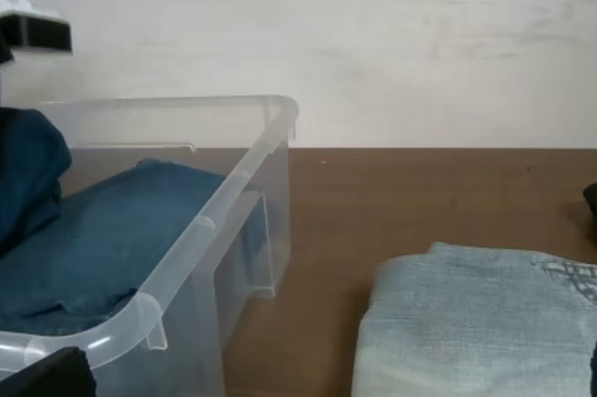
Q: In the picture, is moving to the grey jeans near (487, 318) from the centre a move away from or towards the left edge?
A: away from
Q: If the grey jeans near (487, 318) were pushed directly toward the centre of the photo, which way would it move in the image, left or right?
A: left
